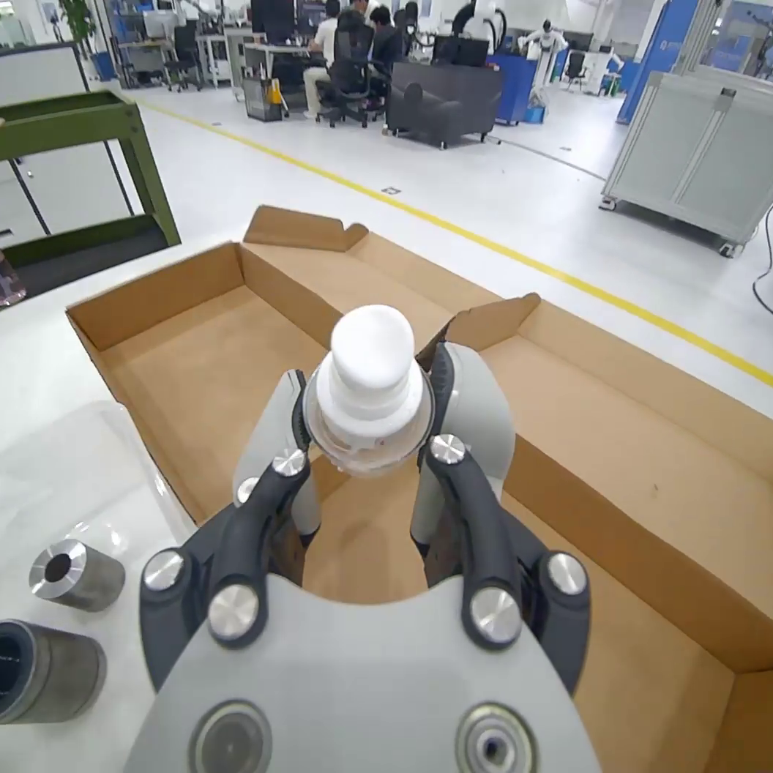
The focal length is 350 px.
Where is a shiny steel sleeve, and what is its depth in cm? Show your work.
Location: (76, 574)
Edges: (35, 562), (122, 587)
Size in pixels = √((122 − 35)² + (587 − 562)²) = 91 px
Actual size ≈ 6.0 cm
Depth = focal length × actual size ÷ size in pixels = 350 × 6.0 ÷ 91 = 23.1 cm
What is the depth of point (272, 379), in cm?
38.8
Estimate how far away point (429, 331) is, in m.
0.402
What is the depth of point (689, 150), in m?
2.068
